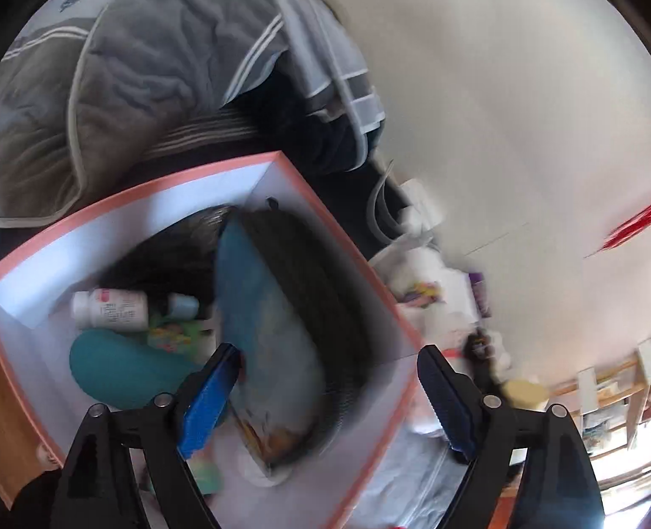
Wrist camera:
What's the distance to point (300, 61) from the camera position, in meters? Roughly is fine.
Roughly 0.32 meters.

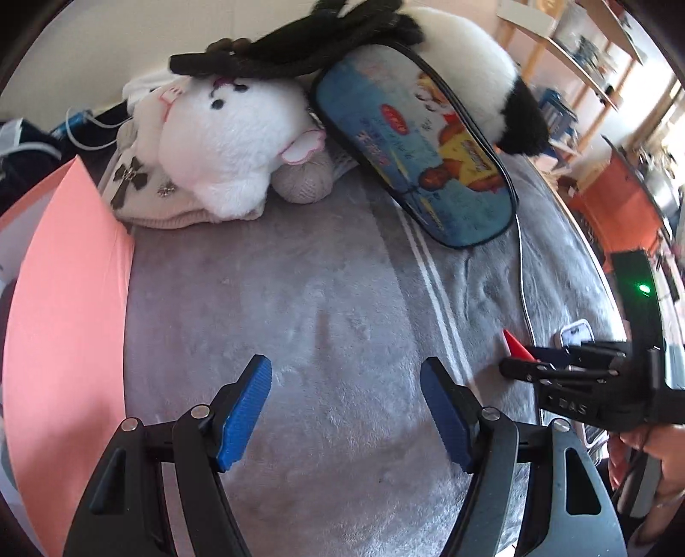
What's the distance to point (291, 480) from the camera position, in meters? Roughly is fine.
Roughly 0.15 meters.

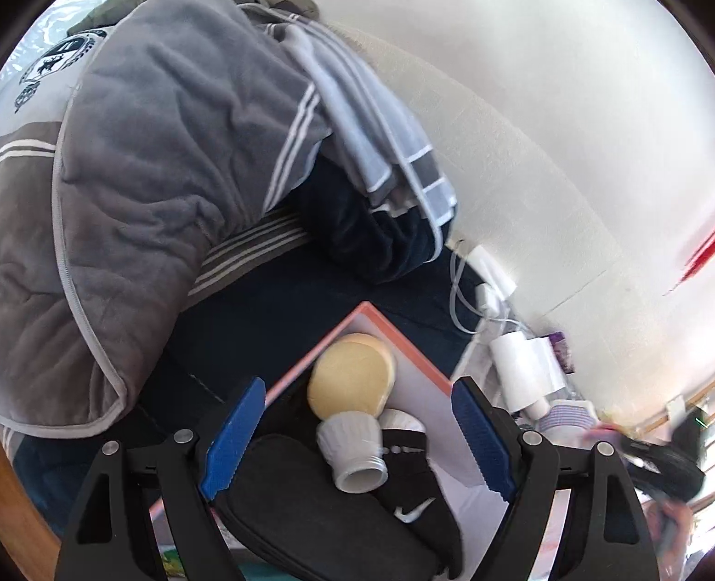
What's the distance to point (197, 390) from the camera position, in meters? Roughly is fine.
Roughly 0.24 meters.

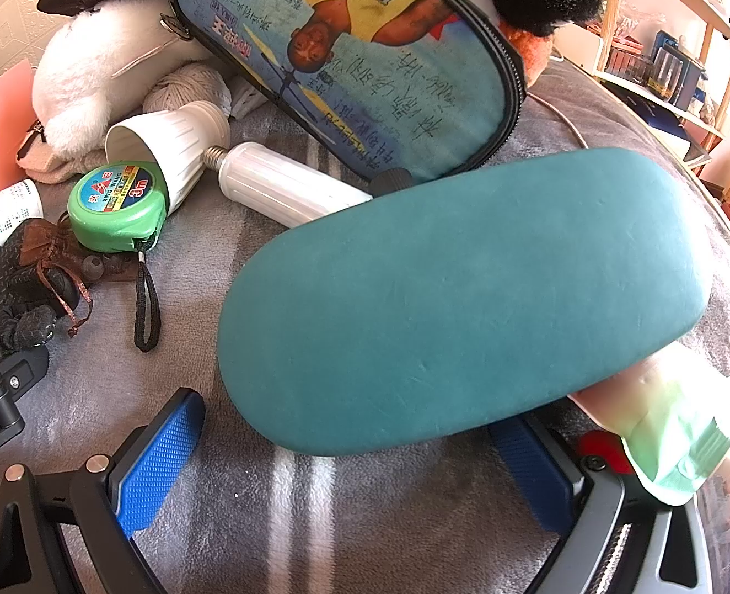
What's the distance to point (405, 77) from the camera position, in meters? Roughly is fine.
Roughly 0.09 meters.

